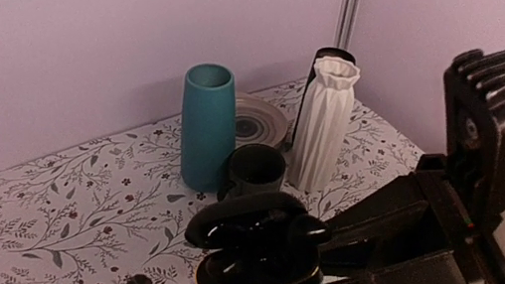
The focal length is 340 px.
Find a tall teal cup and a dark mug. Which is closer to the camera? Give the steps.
Tall teal cup: at (209, 125), depth ≈ 49.3 cm
Dark mug: at (256, 166), depth ≈ 56.2 cm
Compare the depths: 49.3 < 56.2
Closer: tall teal cup
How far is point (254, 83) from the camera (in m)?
0.83
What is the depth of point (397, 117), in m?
0.83
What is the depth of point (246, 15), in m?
0.70
